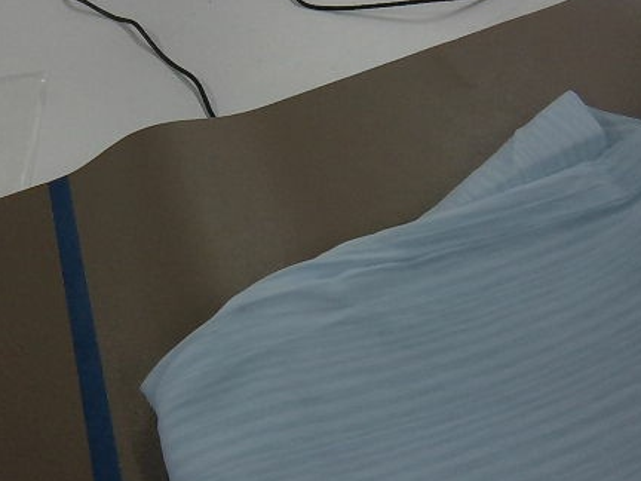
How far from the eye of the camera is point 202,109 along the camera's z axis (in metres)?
0.502

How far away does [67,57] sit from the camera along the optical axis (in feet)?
1.820

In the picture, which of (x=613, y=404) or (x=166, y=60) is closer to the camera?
(x=613, y=404)

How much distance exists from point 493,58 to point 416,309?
147 millimetres

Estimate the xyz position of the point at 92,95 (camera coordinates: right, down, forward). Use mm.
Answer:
(-175, -111, 523)

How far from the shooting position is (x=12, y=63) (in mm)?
559

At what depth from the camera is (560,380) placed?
24.6 cm

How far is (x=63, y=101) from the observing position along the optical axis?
524mm

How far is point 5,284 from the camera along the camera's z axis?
0.299m

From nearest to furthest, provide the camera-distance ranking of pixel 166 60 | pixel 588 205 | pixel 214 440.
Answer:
pixel 214 440
pixel 588 205
pixel 166 60

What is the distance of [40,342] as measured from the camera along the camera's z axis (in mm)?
280

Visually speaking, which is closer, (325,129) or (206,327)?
(206,327)

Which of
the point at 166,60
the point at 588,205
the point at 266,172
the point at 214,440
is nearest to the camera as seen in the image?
the point at 214,440

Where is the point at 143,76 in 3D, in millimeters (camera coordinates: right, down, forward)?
(-138, -127, 530)

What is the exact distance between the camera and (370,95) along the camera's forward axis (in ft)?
1.111

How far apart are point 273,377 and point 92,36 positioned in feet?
1.409

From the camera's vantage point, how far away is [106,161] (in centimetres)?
33.1

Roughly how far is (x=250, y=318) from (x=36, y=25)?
459 millimetres

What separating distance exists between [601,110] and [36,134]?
38.8 cm

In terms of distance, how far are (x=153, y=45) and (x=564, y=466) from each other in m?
0.449

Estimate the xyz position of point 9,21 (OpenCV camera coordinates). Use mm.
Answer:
(-272, -192, 594)

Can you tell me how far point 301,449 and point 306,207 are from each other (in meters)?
0.110

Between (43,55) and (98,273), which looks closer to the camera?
(98,273)
